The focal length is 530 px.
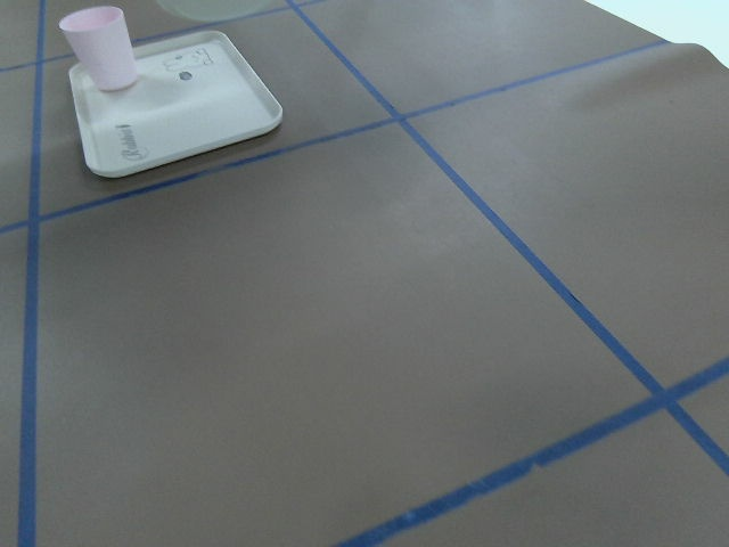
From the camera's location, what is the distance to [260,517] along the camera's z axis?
0.308 m

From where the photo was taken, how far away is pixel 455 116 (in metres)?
0.602

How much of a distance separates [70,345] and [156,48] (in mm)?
542

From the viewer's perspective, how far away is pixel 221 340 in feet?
1.315

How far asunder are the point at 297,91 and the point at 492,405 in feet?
1.570

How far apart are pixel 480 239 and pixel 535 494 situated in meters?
0.218

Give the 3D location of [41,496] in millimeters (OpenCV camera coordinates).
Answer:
(-201, 139, 325)

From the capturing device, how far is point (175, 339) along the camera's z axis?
0.404 metres

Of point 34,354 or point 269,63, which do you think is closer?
point 34,354

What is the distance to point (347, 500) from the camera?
12.29 inches

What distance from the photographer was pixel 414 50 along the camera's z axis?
0.725 meters

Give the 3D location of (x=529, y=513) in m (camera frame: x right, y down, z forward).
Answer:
(0.093, 0.138, 0.301)

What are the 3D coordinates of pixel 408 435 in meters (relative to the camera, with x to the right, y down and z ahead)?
(0.027, 0.105, 0.338)

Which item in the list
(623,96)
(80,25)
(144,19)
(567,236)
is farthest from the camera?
(144,19)

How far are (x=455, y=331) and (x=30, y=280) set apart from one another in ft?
1.209

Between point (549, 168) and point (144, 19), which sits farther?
point (144, 19)

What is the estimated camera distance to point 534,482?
1.024 feet

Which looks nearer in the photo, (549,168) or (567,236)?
(567,236)

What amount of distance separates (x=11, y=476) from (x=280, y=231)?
0.269 metres

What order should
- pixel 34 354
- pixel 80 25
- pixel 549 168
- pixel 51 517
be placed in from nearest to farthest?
1. pixel 51 517
2. pixel 34 354
3. pixel 549 168
4. pixel 80 25

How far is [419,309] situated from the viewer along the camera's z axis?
41.0cm

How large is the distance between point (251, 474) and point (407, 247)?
8.82 inches

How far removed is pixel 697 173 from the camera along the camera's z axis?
503 millimetres
